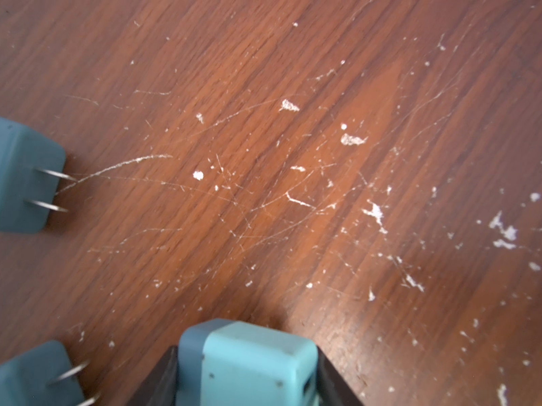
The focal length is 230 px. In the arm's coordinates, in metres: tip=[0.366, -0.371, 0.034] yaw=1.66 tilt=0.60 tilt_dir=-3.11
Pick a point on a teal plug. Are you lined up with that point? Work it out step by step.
Teal plug: at (252, 361)
Where the gripper would land if lowered vertically: (239, 339)
Error right in the image ≈ 0.002 m
Error up in the image ≈ 0.009 m (measured parallel to the ground, though from here the point appears below the landing spot)
Image right, in the arm's axes = (cos(yaw), sin(yaw)) = (cos(1.66), sin(1.66)) = (-0.089, 0.996)
Image up, in the arm's axes = (-sin(yaw), cos(yaw)) = (-0.996, -0.089)
Move = error right * image right + error up * image up = 0.002 * (-0.089, 0.996) + 0.009 * (-0.996, -0.089) = (-0.009, 0.001) m
New position = tip + move = (0.366, -0.371) + (-0.009, 0.001) = (0.357, -0.370) m
Distance to move = sqrt((-0.009)^2 + 0.001^2) = 0.009 m
Lined up (within 0.02 m)? 0.009 < 0.02, so yes
